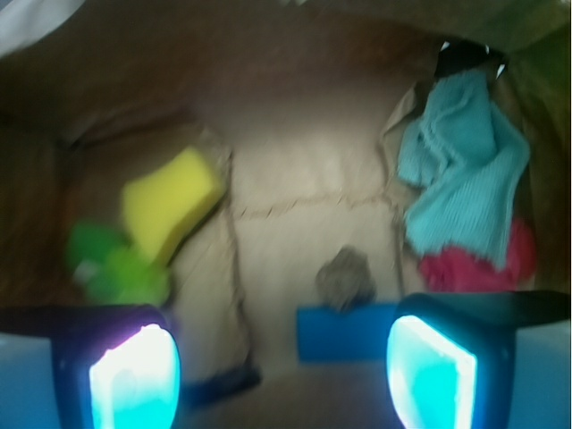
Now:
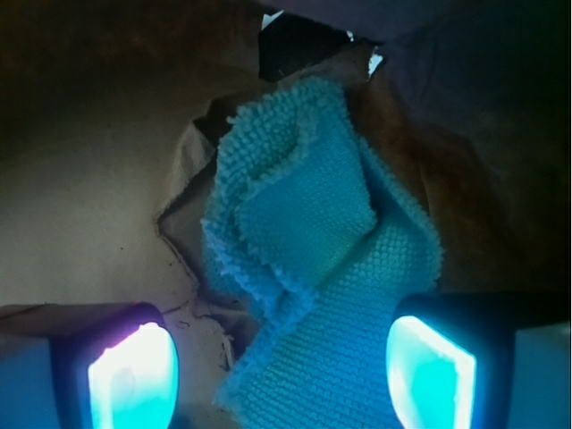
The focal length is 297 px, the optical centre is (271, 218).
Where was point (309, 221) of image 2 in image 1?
[464, 135]
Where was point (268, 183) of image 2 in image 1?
[447, 113]
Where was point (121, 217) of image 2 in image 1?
[354, 139]
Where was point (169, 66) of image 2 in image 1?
[389, 66]
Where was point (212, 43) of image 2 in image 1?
[414, 55]
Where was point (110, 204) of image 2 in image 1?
[349, 131]
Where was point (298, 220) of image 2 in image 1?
[459, 134]
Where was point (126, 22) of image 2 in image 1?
[380, 43]
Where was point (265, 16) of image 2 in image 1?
[444, 44]
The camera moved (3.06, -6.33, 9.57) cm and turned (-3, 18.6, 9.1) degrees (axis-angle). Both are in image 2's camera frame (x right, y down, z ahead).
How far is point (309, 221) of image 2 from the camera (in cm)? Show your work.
In image 1: (464, 135)
Lens distortion: too large to triangulate
Depth ≈ 7.3 cm
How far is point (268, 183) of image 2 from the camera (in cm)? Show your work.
In image 1: (447, 113)
Lens distortion: too large to triangulate
Depth ≈ 6.6 cm
